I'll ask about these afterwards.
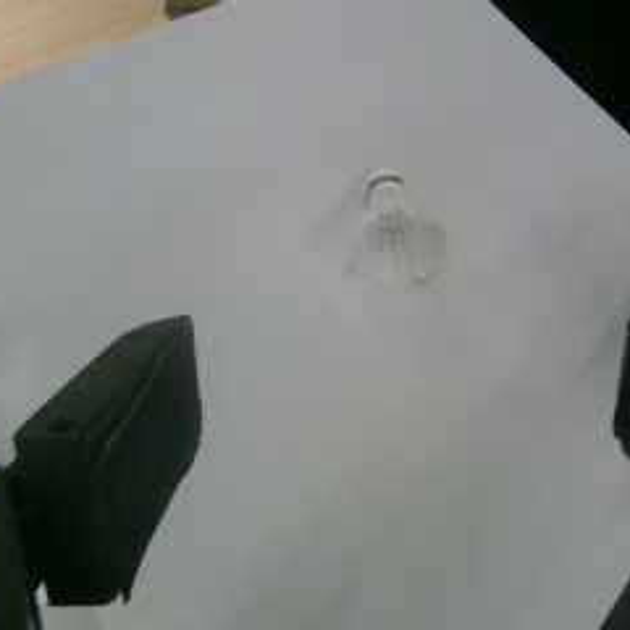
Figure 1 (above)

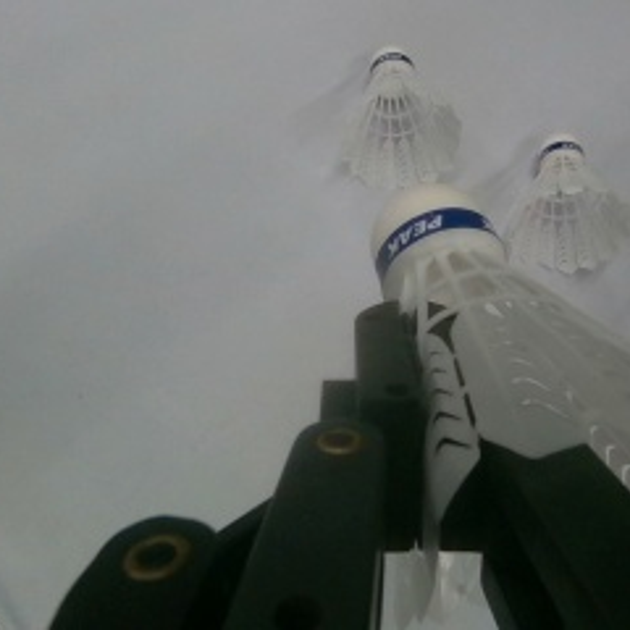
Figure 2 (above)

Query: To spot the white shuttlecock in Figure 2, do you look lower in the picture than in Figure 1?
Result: no
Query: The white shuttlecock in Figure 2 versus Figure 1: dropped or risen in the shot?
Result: risen
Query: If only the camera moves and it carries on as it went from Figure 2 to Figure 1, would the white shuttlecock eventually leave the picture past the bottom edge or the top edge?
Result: the bottom edge
